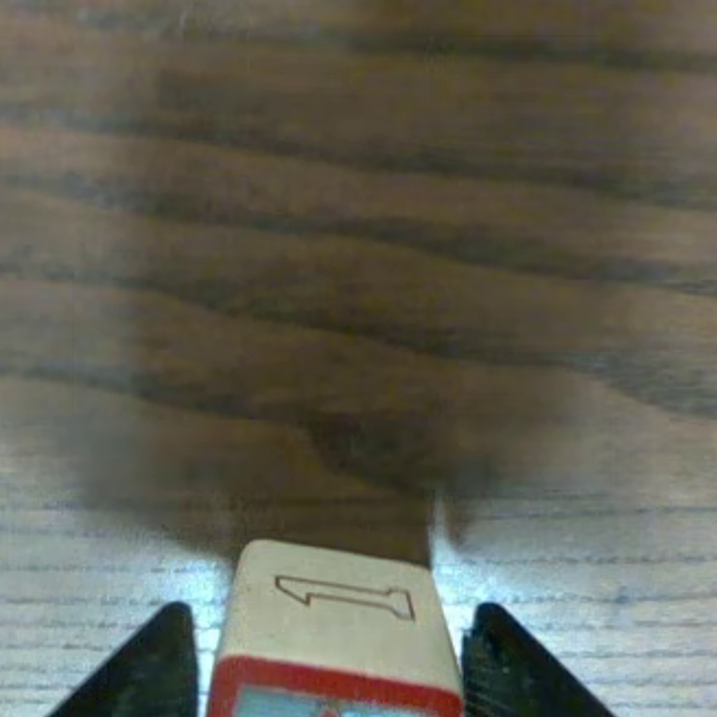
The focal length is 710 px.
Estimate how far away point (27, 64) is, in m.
0.093
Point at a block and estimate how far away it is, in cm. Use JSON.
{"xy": [335, 674], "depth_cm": 8.0}
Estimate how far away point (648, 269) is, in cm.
9.9
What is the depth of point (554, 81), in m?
0.093
